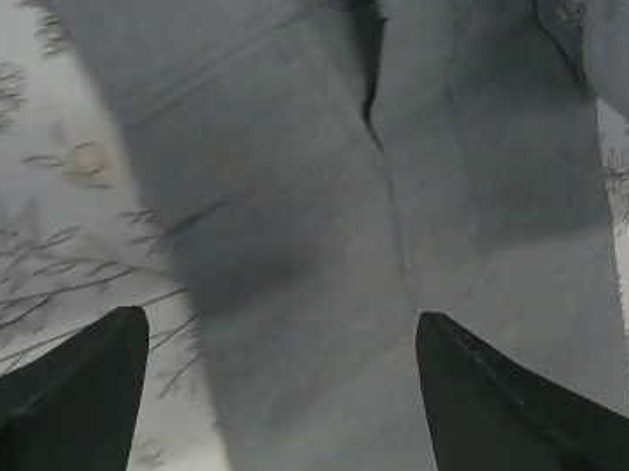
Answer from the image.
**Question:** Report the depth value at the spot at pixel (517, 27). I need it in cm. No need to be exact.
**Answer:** Roughly 19 centimeters.

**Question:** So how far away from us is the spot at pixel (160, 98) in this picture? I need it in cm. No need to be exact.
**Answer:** The depth is 16 centimeters.

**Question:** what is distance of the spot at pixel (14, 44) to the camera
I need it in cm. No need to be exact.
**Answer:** Depth: 14 centimeters.

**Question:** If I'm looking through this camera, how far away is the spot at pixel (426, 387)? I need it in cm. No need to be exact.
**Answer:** I'd say 14 centimeters.

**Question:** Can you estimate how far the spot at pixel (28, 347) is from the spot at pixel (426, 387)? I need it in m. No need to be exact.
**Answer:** ~0.09 meters

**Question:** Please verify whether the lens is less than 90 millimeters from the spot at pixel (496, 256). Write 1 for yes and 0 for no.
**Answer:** 0

